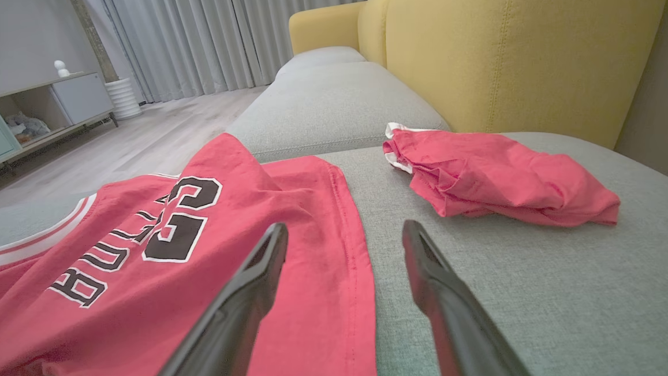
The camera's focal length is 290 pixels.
- the spot at column 196, row 106 vs the spot at column 310, row 225 closest: the spot at column 310, row 225
- the spot at column 29, row 58 depth value: 224 centimeters
- straight-line distance the spot at column 29, row 58 to the spot at column 310, row 225: 330 centimeters
- 3D dist the spot at column 425, row 36 to the spot at column 304, row 144: 51 centimeters
- est. distance the spot at column 102, row 29 to the spot at column 234, row 31: 133 centimeters
- viewer distance to the spot at column 102, row 29: 303 centimeters
- measured depth of the spot at column 304, row 144: 61 centimeters
